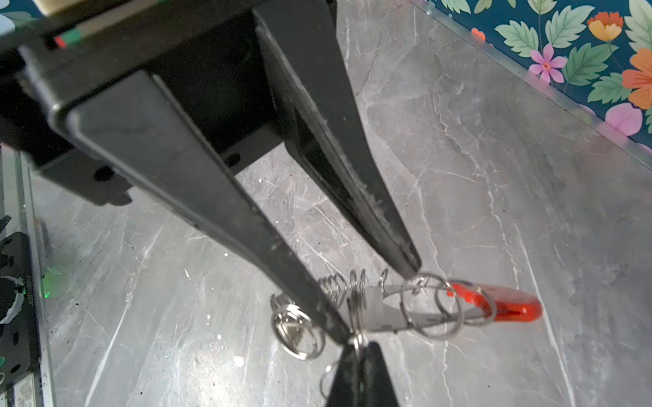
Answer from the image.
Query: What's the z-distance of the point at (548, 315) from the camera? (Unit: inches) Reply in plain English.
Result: In this image, the depth of the point at (548, 315) is roughly 12.7 inches.
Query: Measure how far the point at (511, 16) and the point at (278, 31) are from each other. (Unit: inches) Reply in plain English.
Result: The distance separating the point at (511, 16) and the point at (278, 31) is roughly 20.1 inches.
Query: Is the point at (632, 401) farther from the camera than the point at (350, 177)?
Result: yes
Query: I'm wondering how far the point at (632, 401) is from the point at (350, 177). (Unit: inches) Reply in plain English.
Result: The segment joining the point at (350, 177) and the point at (632, 401) has a length of 14.8 inches.
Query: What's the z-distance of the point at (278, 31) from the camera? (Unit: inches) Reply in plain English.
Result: The scene depth at the point at (278, 31) is 3.5 inches.
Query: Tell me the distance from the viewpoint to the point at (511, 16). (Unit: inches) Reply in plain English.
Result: In camera coordinates, the point at (511, 16) has a depth of 17.5 inches.
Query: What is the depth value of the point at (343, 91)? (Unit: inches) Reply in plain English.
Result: Seen from the camera, the point at (343, 91) lies at a depth of 3.6 inches.
